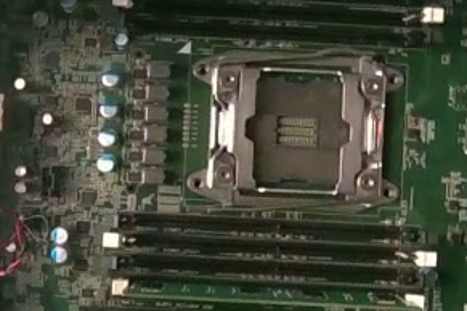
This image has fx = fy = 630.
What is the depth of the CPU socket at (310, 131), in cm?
30.9
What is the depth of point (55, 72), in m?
0.318
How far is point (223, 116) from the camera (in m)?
0.310
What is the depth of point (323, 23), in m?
0.312
